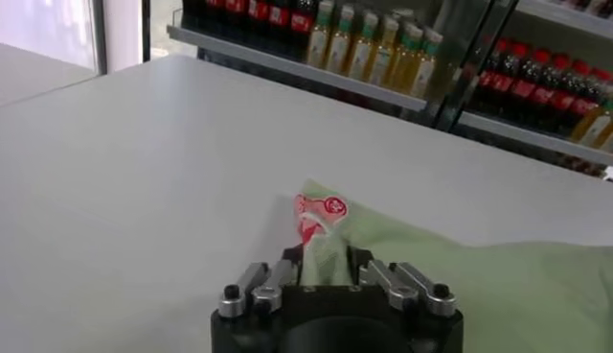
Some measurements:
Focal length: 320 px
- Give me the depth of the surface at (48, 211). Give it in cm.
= 19.3
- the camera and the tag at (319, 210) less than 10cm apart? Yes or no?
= no
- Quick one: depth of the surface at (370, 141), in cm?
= 41.9
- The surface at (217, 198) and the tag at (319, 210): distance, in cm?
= 8.2
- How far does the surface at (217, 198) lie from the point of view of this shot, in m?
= 0.248
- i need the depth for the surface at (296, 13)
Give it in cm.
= 98.2
